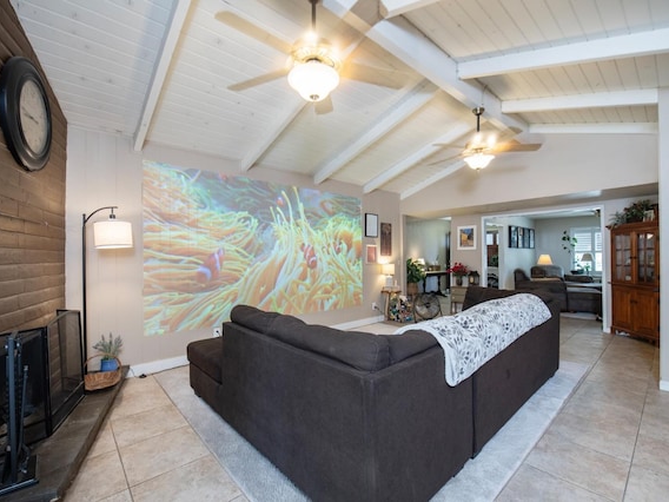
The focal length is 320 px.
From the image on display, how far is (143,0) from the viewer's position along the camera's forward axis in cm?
217

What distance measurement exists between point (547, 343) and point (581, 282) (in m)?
6.44

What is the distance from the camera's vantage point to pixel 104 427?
2413mm

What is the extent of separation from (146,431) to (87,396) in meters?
0.77

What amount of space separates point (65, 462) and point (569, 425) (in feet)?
10.9

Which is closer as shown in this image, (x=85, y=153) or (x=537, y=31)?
(x=537, y=31)

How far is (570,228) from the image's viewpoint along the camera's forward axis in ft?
31.7

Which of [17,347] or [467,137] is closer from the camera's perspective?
[17,347]

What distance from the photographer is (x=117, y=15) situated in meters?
2.25

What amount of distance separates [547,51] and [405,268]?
4825mm

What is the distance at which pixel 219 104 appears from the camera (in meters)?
3.29

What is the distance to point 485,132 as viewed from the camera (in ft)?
15.4

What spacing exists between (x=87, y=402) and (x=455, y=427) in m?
2.78

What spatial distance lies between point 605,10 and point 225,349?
357 centimetres

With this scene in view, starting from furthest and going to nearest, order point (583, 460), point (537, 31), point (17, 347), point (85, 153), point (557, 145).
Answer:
point (557, 145), point (85, 153), point (537, 31), point (583, 460), point (17, 347)

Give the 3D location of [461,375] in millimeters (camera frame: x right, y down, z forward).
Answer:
(684, 673, 1730)

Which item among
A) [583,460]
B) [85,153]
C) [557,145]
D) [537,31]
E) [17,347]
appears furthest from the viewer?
[557,145]

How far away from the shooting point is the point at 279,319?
6.24 feet

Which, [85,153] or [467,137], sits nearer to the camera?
[85,153]

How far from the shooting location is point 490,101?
12.4 feet

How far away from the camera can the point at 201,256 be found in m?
3.95

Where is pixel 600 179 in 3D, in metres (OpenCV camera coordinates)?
(3.74, -1.00, 4.52)

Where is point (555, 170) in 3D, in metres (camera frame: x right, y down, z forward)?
(3.36, -1.23, 4.88)
